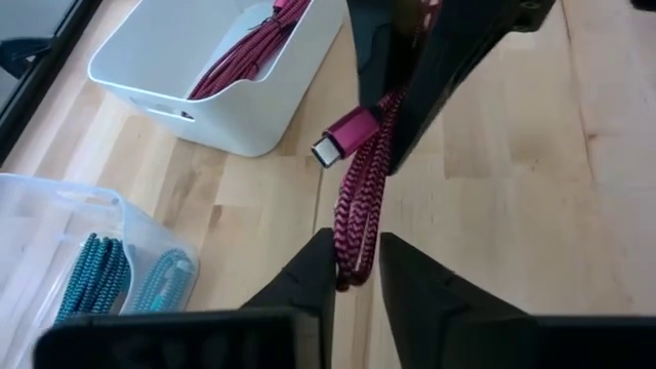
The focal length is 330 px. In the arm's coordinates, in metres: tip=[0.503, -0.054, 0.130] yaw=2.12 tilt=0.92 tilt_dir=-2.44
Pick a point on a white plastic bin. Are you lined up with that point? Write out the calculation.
White plastic bin: at (151, 62)
Going straight down, the gripper lands at: (361, 245)
Offset right in the image ≈ -0.179 m
Offset up in the image ≈ 0.203 m
Image right, in the arm's axes = (cos(yaw), sin(yaw)) = (cos(2.12), sin(2.12)) = (-0.522, 0.853)
Image up, in the arm's axes = (-sin(yaw), cos(yaw)) = (-0.853, -0.522)
Move = offset right × image right + offset up × image up = -0.179 × (-0.522, 0.853) + 0.203 × (-0.853, -0.522) = (-0.080, -0.259) m
Goal = tip + move = (0.503, -0.054) + (-0.080, -0.259) = (0.423, -0.313) m
Length of the move = √((-0.080)² + (-0.259)²) = 0.271 m
Lined up (within 0.02 m)? 0.271 ≥ 0.02, so no
